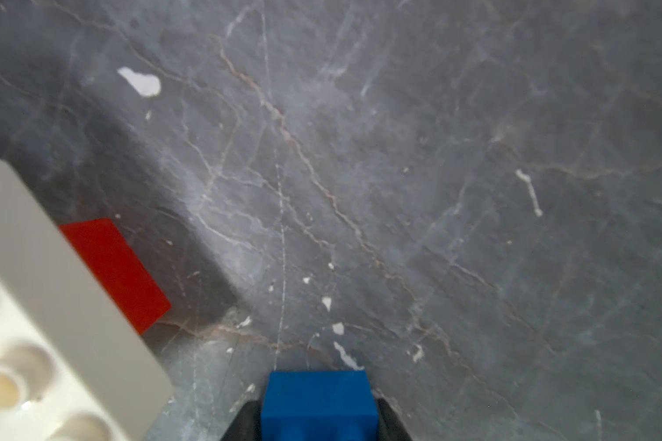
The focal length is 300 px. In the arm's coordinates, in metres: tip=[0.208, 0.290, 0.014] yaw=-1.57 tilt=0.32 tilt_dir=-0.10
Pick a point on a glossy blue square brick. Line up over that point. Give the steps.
Glossy blue square brick: at (318, 409)
Spot straight below the gripper: (316, 415)
Offset right in the picture ~ 0.000 m
Offset up in the picture ~ 0.010 m
Picture right, in the arm's axes = (cos(yaw), sin(yaw)) = (cos(-1.57), sin(-1.57)) = (0.001, -1.000)
Picture up, in the arm's axes = (-sin(yaw), cos(yaw)) = (1.000, 0.001)
Move = offset right * picture right + offset up * picture up = 0.000 * (0.001, -1.000) + 0.010 * (1.000, 0.001) = (0.010, 0.000) m
Goal = tip + move = (0.208, 0.290) + (0.010, 0.000) = (0.218, 0.290) m
Length of the move = sqrt(0.010**2 + 0.000**2) = 0.010 m
Lined up before moving (within 0.02 m)? 0.010 < 0.02, so yes
